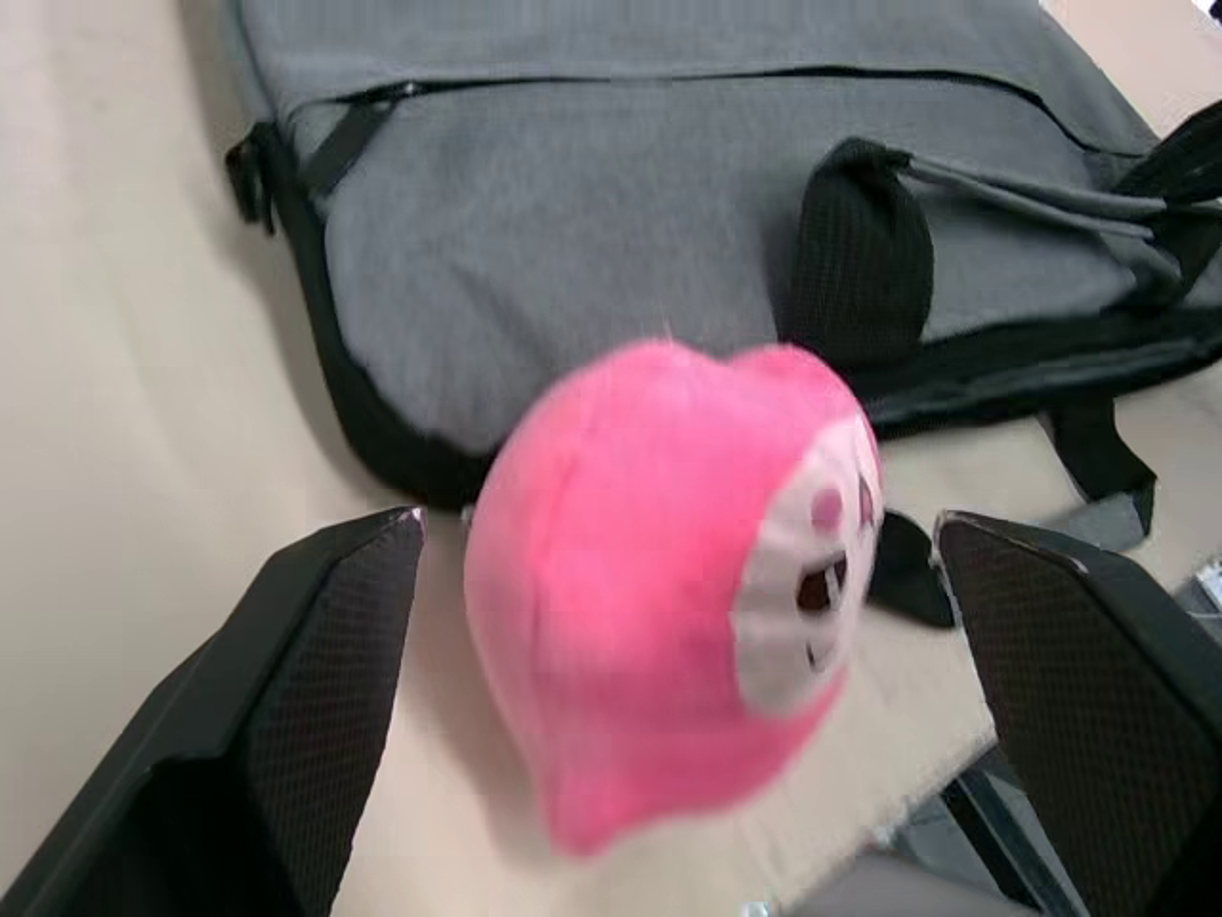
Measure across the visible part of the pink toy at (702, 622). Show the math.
Real size ≈ 7.8 cm
Opposite edges: (609, 356), (762, 790)
Size in the image = √((762 - 609)² + (790 - 356)²) = 460 px
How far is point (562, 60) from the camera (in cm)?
19.6
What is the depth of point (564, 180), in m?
0.176
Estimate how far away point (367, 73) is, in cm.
17.7
